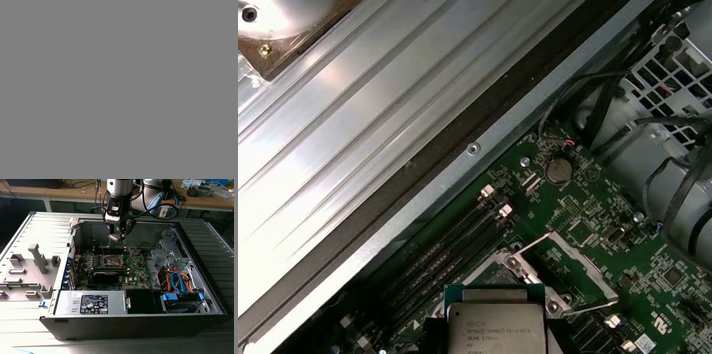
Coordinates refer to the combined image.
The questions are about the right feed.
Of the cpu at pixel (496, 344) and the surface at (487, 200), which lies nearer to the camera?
The cpu at pixel (496, 344) is closest.
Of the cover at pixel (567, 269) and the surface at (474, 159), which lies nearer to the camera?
The surface at (474, 159) is closest.
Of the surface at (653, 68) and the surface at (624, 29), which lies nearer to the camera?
The surface at (624, 29) is closest.
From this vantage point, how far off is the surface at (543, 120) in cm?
The depth is 25.1 centimetres.
